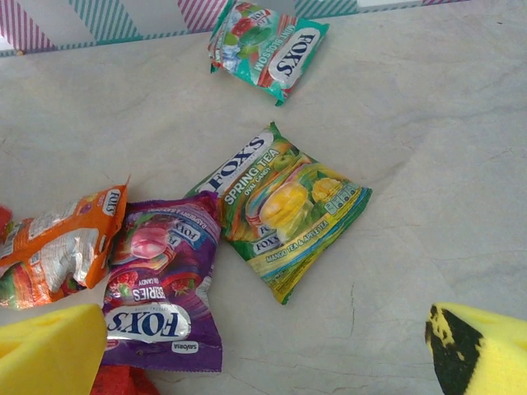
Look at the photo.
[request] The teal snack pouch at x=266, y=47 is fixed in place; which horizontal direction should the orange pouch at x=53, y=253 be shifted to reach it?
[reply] Right.
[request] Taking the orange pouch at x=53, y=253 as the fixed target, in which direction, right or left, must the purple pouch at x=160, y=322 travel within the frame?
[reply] Left.
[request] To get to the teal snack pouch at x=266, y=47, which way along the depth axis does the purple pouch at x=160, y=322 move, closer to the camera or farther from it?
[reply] Farther.
